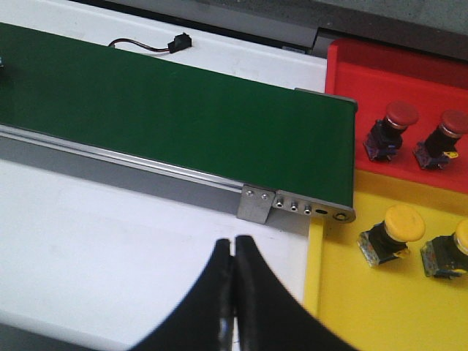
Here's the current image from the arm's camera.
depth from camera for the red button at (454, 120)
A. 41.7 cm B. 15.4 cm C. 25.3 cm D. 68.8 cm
A
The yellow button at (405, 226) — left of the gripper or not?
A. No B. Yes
A
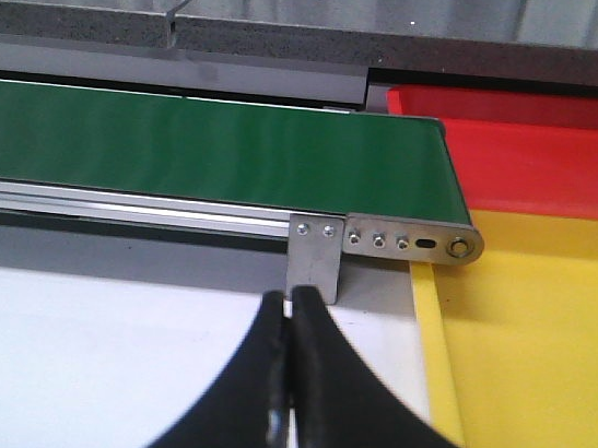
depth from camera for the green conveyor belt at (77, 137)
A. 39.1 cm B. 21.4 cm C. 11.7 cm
A
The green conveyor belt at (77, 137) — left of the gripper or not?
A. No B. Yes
B
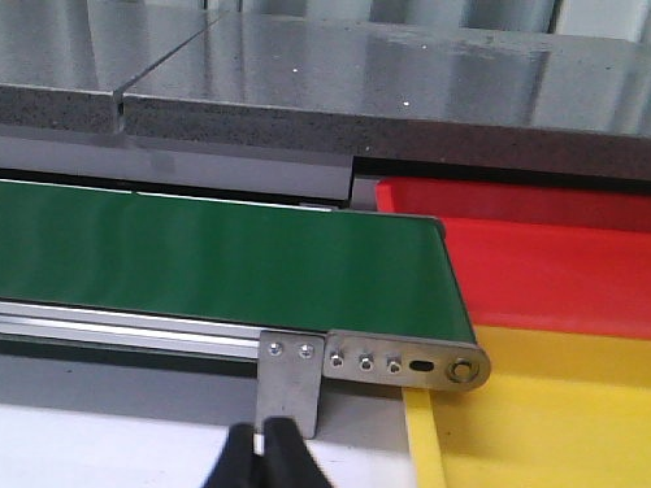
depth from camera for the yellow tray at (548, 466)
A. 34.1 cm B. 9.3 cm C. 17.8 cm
A
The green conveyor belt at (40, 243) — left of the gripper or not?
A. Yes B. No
A
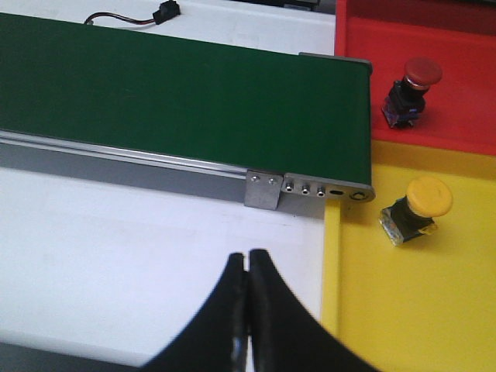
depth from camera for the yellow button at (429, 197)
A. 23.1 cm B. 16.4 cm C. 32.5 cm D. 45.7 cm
C
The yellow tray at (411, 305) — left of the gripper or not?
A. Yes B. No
B
